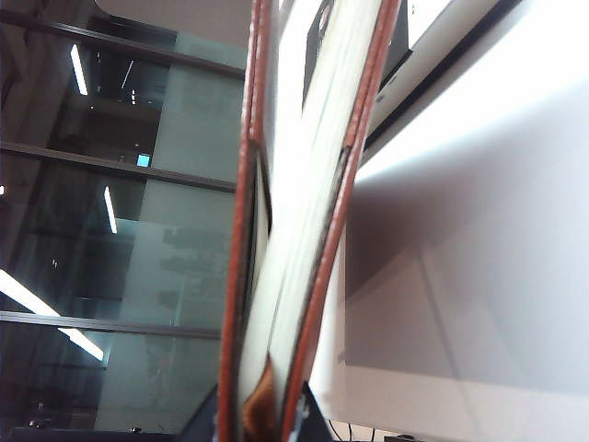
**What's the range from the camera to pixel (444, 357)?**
approximately 180 millimetres

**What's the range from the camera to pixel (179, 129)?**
approximately 3210 millimetres

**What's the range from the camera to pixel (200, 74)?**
approximately 3420 millimetres

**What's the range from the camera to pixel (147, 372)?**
approximately 2590 millimetres

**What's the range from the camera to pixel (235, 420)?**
approximately 79 millimetres

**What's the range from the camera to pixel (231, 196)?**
approximately 3122 millimetres

